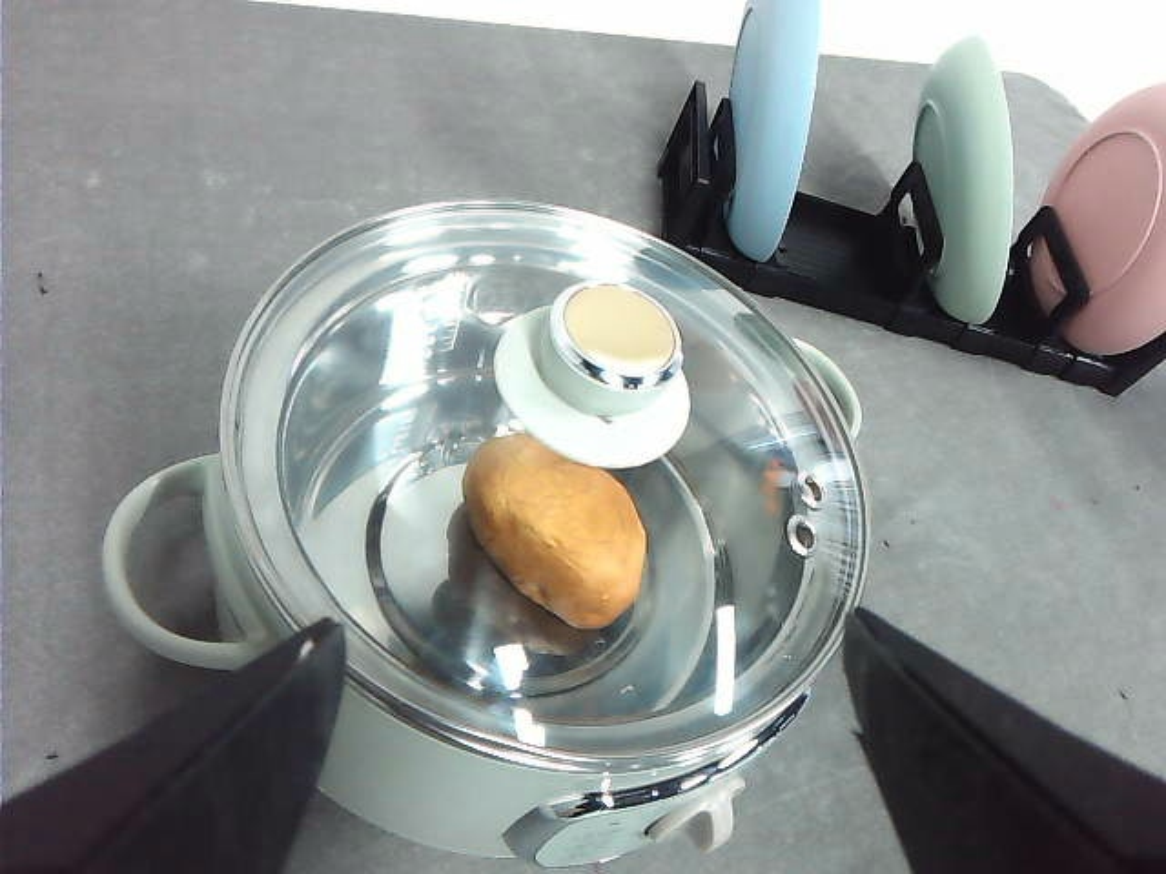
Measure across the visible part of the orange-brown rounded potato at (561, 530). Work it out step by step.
Physical span ≈ 8.9 cm
Opposite edges: (466, 469), (640, 582)
Apparent span = √((640 − 466)² + (582 − 469)²) = 207 px
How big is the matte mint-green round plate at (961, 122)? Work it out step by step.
Physical span ≈ 19.4 cm
Opposite edges: (963, 40), (963, 319)
Apparent span = 319 − 40 = 279 px
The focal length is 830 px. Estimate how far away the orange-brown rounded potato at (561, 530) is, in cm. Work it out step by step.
Distance from the camera = focal length × physical span / apparent span = 830 × 8.9 / 207 = 35.7 cm
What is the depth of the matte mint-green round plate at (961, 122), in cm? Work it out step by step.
Distance from the camera = focal length × physical span / apparent span = 830 × 19.4 / 279 = 57.7 cm
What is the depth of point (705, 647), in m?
0.378
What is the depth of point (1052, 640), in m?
0.515
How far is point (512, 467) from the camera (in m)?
0.345
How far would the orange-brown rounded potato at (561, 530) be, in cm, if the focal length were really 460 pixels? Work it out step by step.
Distance from the camera = focal length × physical span / apparent span = 460 × 8.9 / 207 = 19.8 cm
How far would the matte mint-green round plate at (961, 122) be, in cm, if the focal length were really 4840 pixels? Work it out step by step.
Distance from the camera = focal length × physical span / apparent span = 4840 × 19.4 / 279 = 336.5 cm
